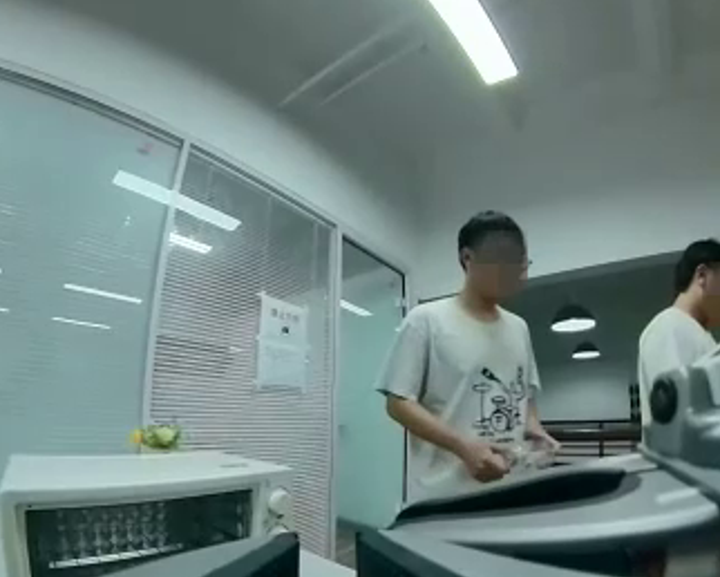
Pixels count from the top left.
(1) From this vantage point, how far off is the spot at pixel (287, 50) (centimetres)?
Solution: around 219.2 cm
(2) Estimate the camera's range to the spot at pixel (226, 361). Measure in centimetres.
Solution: around 141.3 cm
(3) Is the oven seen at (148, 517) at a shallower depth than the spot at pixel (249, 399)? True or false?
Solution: true
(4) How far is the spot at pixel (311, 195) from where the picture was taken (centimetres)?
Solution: around 218.2 cm
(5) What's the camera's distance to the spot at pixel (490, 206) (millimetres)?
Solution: around 2834 mm
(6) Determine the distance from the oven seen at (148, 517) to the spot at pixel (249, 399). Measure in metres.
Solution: around 0.997 m
